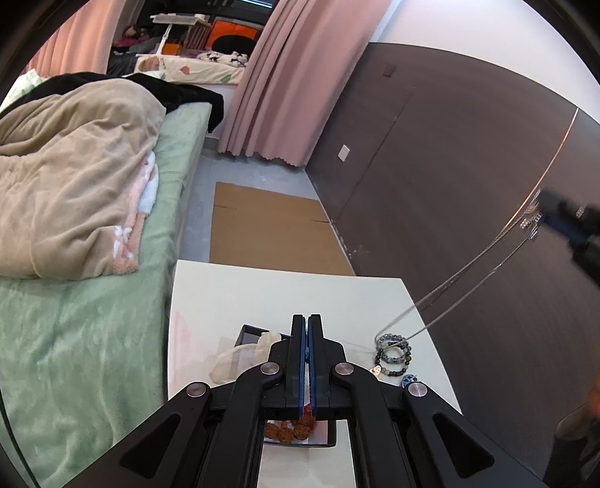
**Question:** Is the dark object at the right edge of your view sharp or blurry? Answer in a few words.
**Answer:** It is blurry

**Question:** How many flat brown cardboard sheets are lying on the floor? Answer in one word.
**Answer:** One

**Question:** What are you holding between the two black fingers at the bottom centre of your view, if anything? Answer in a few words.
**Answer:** Nothing that can be seen

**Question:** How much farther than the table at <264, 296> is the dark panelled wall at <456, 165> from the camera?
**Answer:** 35.9 centimetres

